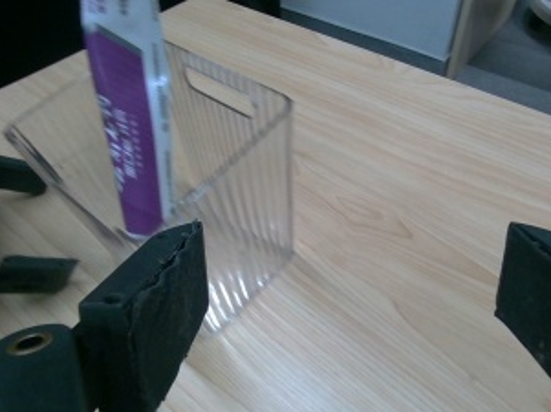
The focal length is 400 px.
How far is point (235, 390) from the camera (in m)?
0.211
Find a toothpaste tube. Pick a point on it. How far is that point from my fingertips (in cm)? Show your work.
Where the fingertips would meet: pixel (351, 242), depth ~ 11.2 cm
Toothpaste tube: pixel (121, 26), depth ~ 19.2 cm
Ahead = object depth - fingertip depth = 19.2 - 11.2 = 8.0 cm
Right of the fingertips ~ -10.5 cm
Down from the fingertips ~ -10.1 cm
Total distance = sqrt(ahead**2 + right**2 + down**2) = sqrt(8.0**2 + (-10.5)**2 + (-10.1)**2) = 16.6 cm
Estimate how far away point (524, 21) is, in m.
1.634
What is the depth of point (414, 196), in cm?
29.4
